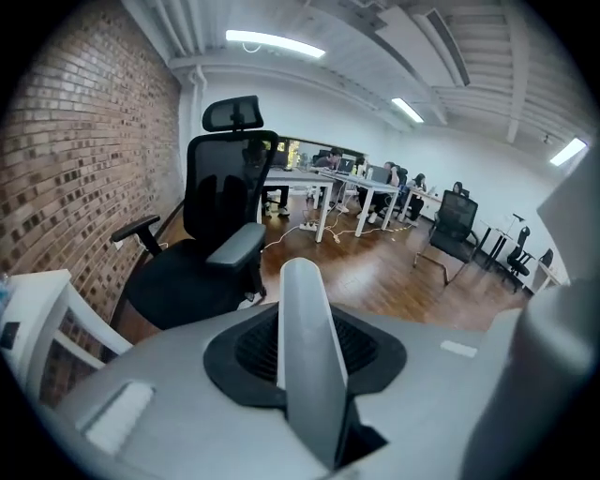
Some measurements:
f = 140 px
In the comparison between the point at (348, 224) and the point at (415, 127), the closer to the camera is the point at (348, 224).
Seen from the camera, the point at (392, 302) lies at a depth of 0.99 m.
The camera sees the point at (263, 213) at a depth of 2.24 m.
